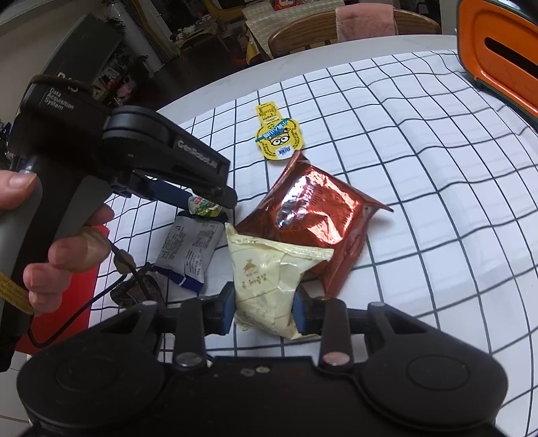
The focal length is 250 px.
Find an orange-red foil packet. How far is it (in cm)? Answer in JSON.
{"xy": [309, 207], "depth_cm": 16.5}
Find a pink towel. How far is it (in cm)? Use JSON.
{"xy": [350, 22], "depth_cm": 41.5}
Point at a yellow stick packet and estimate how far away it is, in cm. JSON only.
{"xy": [279, 137], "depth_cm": 25.9}
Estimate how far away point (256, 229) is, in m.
0.187
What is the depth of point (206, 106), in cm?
38.3
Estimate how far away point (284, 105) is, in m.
0.303
